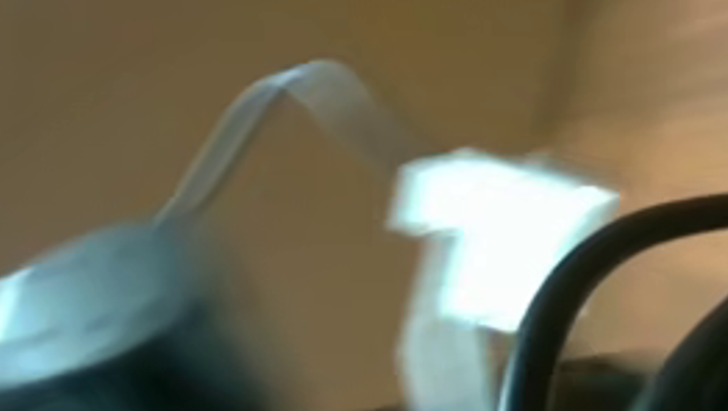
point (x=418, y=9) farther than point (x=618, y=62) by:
6.6 inches
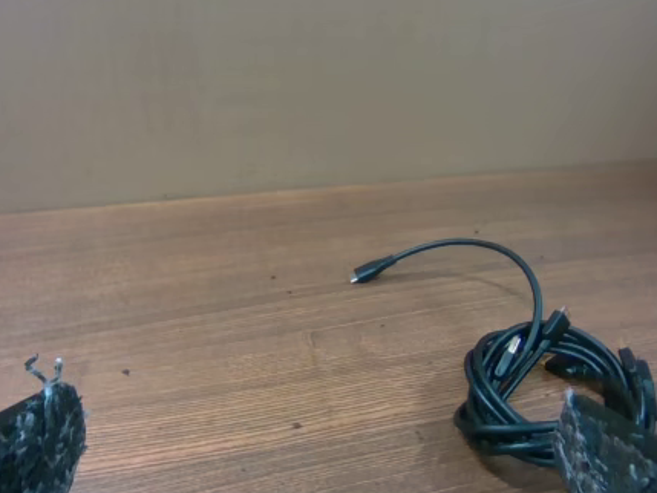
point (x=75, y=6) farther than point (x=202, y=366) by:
5.3 inches
